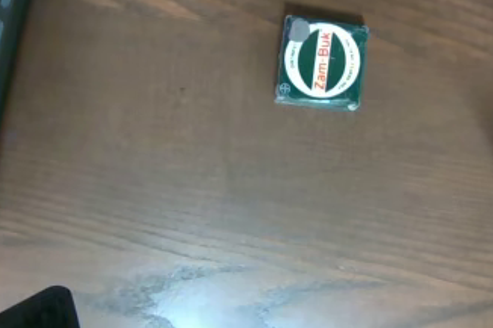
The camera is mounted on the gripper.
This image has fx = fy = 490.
With x increasing rightward, is the step dx from the image centre to the small green Zam-Buk box seen at (325, 44) positive? yes
Would the horizontal pixel coordinate of the centre be smaller than that of the small green Zam-Buk box seen at (325, 44)? yes
